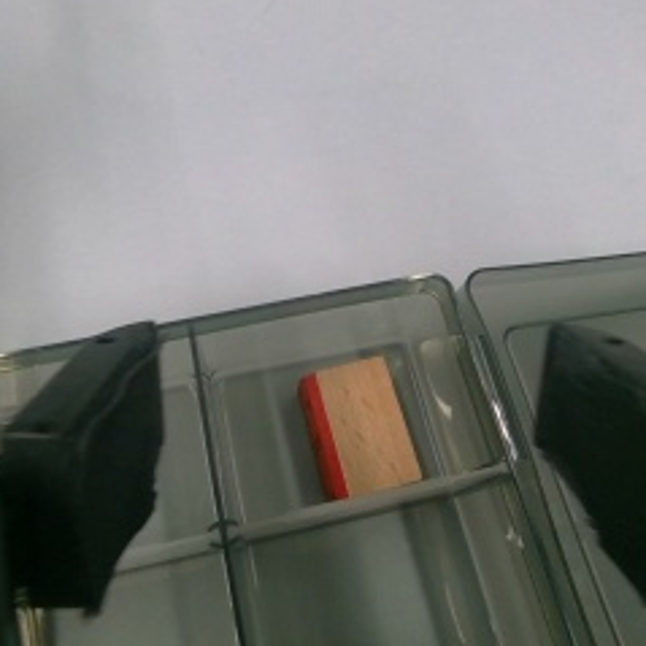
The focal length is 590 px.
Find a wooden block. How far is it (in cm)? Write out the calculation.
Pixel: (358, 428)
Endpoints: (339, 364), (375, 489)
Span in the image = √((375 − 339)² + (489 − 364)²) = 130 px
Actual span ≈ 3.4 cm
Depth = focal length × actual span / span in the image = 590 × 3.4 / 130 = 15.4 cm
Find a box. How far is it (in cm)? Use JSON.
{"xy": [452, 558], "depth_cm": 15.9}
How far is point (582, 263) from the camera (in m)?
0.174
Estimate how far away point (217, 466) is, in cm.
16.5
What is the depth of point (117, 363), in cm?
8.3
